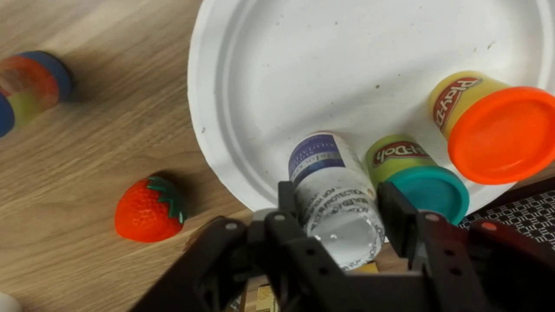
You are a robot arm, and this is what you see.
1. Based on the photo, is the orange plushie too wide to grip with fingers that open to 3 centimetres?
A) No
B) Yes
B)
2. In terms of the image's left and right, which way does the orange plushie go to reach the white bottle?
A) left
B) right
B)
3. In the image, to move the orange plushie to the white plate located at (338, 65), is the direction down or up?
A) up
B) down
A)
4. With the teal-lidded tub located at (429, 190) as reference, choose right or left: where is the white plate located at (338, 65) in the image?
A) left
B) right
A)
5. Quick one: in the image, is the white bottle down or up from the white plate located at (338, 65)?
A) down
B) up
A)
